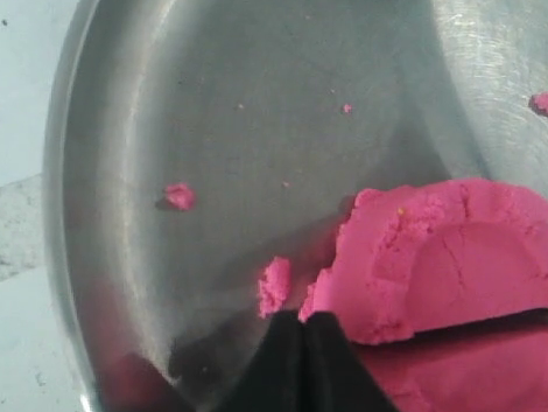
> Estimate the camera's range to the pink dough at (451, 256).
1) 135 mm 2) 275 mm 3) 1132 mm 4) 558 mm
1) 135 mm
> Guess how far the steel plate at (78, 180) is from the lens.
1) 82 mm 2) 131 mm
2) 131 mm
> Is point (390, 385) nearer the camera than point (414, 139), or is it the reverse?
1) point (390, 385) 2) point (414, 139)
1) point (390, 385)
